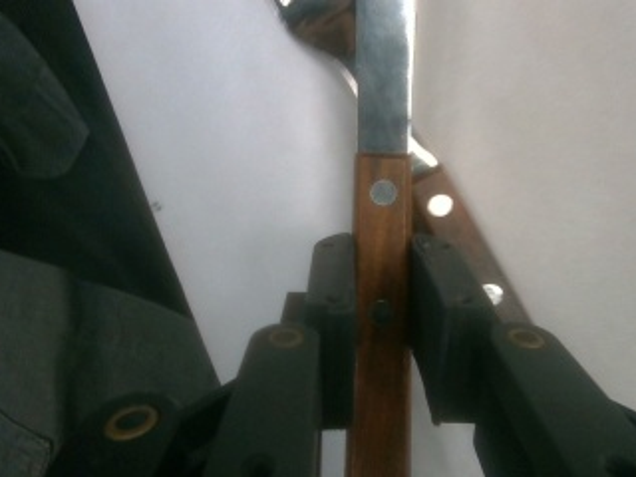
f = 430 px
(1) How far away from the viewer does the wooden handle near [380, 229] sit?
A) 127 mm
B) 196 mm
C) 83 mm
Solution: C
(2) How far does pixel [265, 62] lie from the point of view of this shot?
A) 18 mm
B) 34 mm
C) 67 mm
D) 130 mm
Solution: D
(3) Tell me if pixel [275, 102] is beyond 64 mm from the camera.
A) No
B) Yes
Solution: B
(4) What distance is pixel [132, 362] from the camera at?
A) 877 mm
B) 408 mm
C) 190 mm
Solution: C
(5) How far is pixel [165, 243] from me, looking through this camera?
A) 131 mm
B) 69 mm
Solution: A
